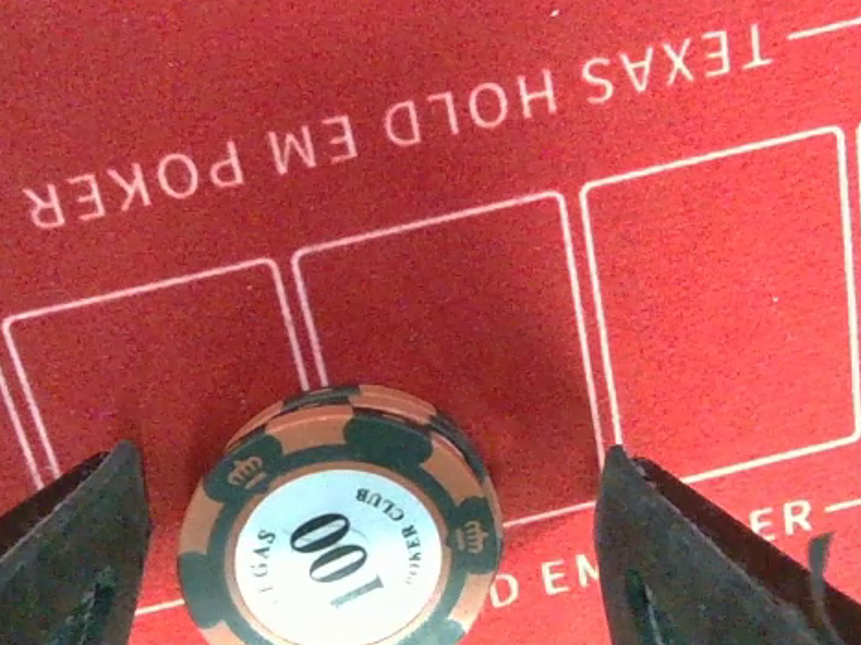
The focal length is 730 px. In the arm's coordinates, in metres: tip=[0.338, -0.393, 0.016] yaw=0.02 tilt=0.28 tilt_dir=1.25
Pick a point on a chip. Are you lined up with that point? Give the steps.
Chip: pixel (342, 537)
Spot straight below the gripper: (371, 492)
Error right in the picture ≈ -0.004 m
Error up in the picture ≈ -0.002 m
Picture right, in the arm's axes = (cos(yaw), sin(yaw)) = (cos(0.02), sin(0.02)) = (1.000, 0.020)
Picture up, in the arm's axes = (-sin(yaw), cos(yaw)) = (-0.020, 1.000)
Move = error right × picture right + error up × picture up = -0.004 × (1.000, 0.020) + (-0.002) × (-0.020, 1.000) = (-0.004, -0.002) m
Target = tip + move = (0.338, -0.393) + (-0.004, -0.002) = (0.334, -0.395) m
Distance to move = √((-0.004)² + (-0.002)²) = 0.004 m
Lined up (within 0.02 m)? 0.004 < 0.02, so yes
